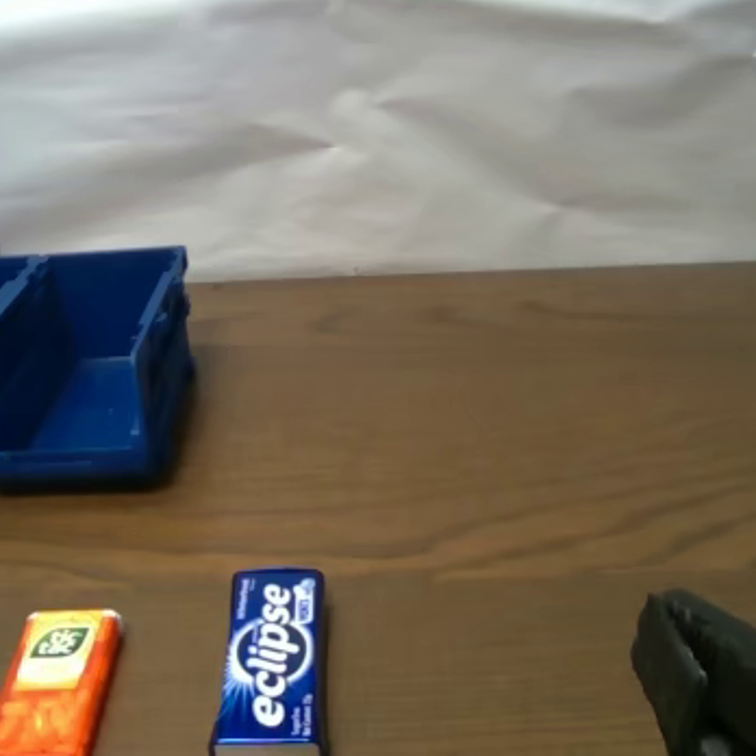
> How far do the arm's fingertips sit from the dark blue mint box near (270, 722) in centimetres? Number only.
16.8
